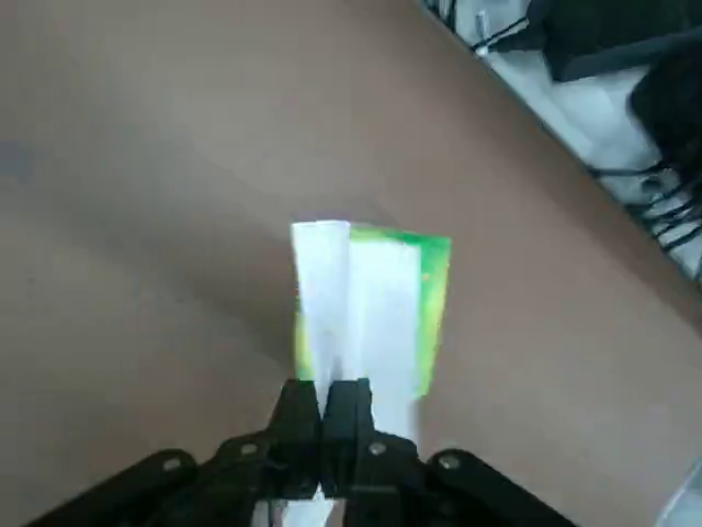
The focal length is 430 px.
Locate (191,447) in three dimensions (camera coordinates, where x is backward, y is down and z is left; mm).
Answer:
(-351, 149, 136)

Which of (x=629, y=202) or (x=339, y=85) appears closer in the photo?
(x=339, y=85)

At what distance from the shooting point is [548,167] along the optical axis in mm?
397

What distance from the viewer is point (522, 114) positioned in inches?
15.22

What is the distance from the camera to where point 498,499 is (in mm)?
84

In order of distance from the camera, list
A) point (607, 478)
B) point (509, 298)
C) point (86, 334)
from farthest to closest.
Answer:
1. point (607, 478)
2. point (509, 298)
3. point (86, 334)

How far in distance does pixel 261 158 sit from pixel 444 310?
0.681 feet

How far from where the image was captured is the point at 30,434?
32.3 centimetres

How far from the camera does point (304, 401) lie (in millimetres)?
128

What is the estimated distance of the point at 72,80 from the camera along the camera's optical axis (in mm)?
307

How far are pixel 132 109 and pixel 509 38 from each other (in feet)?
1.032

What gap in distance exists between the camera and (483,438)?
0.411m

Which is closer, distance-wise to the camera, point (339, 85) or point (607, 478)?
point (339, 85)

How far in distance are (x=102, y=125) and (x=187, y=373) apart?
20.2 cm

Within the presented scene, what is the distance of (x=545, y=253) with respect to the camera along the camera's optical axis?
1.331 ft

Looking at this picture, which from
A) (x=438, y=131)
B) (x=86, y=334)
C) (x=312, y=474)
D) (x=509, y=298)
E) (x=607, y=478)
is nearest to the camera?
(x=312, y=474)

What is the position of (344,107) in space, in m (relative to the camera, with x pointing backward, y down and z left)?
(-0.351, -0.133, 0.008)

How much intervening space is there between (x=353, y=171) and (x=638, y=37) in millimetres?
244

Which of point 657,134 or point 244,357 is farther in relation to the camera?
point 657,134

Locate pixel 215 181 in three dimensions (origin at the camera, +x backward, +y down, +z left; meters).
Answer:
(-0.335, -0.068, 0.110)

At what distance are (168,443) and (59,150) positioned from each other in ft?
0.793

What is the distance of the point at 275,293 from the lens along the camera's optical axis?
35.4cm

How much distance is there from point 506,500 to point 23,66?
39.1 cm
